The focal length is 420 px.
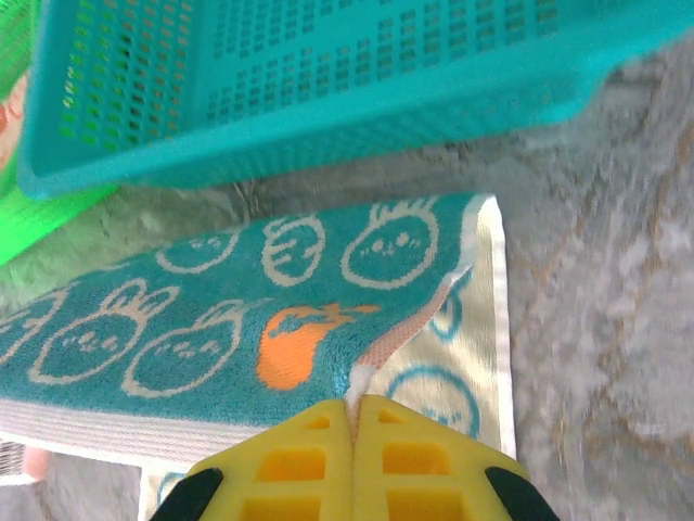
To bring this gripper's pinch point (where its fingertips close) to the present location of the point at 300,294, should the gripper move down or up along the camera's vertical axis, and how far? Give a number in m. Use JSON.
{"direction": "up", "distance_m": 0.020}

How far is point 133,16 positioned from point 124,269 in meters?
0.202

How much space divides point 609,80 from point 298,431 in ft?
0.705

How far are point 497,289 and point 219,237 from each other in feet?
0.522

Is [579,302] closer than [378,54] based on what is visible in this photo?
Yes

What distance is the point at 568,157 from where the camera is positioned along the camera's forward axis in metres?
0.203

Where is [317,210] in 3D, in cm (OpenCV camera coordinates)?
(-2.0, -3.3, 27.2)

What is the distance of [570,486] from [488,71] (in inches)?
6.79

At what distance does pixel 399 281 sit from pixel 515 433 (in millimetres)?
95

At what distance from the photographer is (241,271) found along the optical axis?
0.216m

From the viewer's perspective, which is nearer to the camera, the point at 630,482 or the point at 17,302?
the point at 630,482

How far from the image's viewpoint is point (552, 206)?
20.3 centimetres

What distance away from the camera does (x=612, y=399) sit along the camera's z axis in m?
0.178

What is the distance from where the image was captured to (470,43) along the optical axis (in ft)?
0.768

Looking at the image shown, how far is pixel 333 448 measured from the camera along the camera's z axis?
7.0 centimetres

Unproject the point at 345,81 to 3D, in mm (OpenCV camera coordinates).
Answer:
(-2, -116, 273)

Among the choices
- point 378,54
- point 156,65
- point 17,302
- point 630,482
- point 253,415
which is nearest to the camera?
point 253,415

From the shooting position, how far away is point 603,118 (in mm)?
198

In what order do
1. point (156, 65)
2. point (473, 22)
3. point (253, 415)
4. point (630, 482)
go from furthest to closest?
point (156, 65), point (473, 22), point (630, 482), point (253, 415)

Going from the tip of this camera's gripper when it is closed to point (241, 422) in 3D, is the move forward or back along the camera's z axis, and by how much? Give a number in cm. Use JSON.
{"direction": "forward", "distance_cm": 2.3}

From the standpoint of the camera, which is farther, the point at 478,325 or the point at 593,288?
the point at 478,325

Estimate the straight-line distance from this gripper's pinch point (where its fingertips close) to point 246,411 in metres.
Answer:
0.039

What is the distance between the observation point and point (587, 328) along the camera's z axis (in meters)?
0.187

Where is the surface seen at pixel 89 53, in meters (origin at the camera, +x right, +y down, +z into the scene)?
(-0.179, -0.144, 0.290)

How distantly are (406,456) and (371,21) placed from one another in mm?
274

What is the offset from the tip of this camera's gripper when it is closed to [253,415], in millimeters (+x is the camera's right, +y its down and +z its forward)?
(-27, 7, 23)

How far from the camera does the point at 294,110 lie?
156 mm
